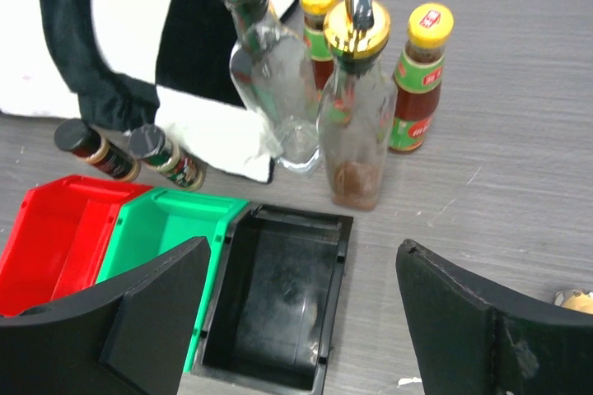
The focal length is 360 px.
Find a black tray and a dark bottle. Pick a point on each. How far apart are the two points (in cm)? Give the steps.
Black tray: at (263, 350), depth ≈ 38.7 cm
Dark bottle: at (78, 140), depth ≈ 37.6 cm
Offset across the image ≈ 29.9 cm
Depth offset = 38.7 - 37.6 = 1.1 cm
Total distance = √(offset across the image² + depth offset²) = √(29.9² + 1.1²) = 29.9 cm
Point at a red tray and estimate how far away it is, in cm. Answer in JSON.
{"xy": [52, 257], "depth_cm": 42.9}
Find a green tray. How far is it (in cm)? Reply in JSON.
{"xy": [168, 216], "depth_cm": 44.7}
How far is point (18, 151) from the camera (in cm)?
51.3
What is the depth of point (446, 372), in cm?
9.6
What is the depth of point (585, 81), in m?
0.434
